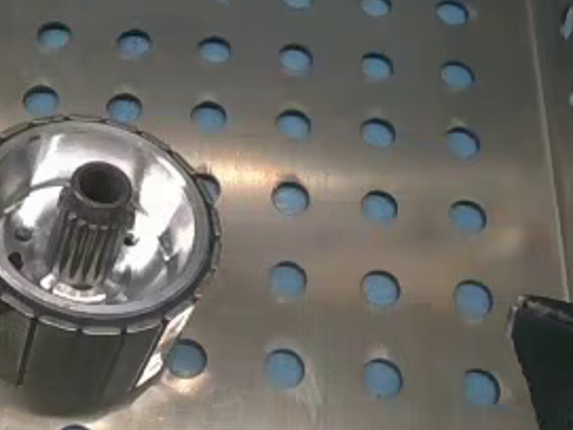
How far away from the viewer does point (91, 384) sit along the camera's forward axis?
0.131 meters

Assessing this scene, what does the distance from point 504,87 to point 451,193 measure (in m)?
0.030

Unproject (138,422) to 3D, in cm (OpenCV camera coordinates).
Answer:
(-2.5, 3.5, 13.9)

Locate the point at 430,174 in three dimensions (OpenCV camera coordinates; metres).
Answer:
(0.028, -0.008, 0.175)

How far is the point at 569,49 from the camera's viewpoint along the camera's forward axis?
18.9 centimetres

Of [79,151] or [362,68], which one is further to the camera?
[362,68]

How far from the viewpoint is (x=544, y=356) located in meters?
0.102

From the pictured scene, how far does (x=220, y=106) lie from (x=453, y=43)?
0.055 m

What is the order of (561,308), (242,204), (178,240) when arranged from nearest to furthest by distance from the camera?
(561,308), (178,240), (242,204)

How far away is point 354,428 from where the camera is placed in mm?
147

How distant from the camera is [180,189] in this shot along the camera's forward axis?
0.129 metres

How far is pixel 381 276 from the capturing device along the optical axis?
162mm

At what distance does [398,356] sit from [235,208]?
0.041m

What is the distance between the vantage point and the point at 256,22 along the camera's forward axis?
180 millimetres

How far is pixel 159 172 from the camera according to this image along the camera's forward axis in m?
0.130

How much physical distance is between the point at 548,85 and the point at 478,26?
0.020 m

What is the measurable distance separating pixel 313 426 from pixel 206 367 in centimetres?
2.1

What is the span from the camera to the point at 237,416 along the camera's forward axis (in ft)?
0.470

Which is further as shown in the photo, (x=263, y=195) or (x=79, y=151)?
(x=263, y=195)

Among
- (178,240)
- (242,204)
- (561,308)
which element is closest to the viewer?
(561,308)

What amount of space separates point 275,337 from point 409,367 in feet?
0.080

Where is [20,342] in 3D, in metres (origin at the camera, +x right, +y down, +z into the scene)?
(-0.040, 0.019, 0.122)

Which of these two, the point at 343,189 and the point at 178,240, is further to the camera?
the point at 343,189
